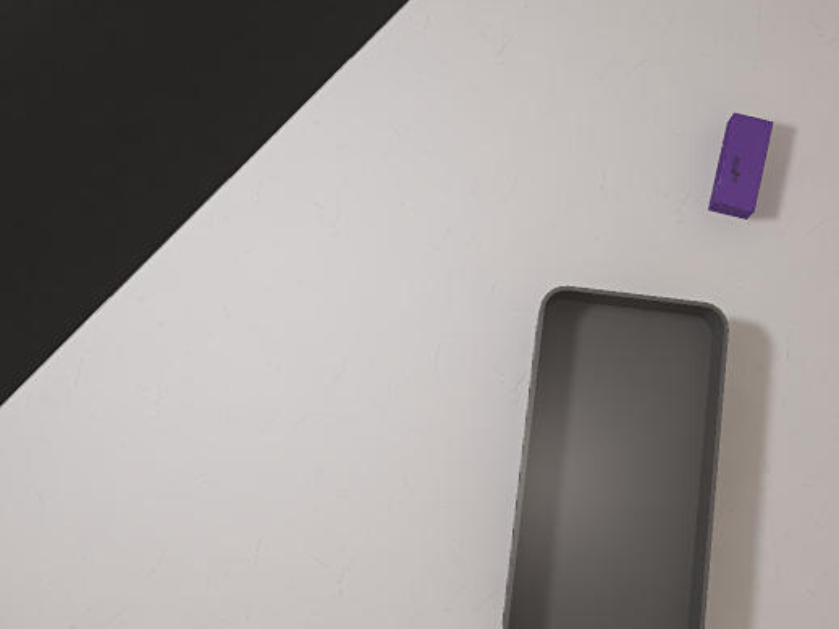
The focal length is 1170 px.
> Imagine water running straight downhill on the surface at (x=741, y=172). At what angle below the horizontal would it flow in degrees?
0
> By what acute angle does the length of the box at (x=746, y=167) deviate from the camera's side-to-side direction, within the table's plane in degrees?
75
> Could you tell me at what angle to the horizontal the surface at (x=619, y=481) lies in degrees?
0
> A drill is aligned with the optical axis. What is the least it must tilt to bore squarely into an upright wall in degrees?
81
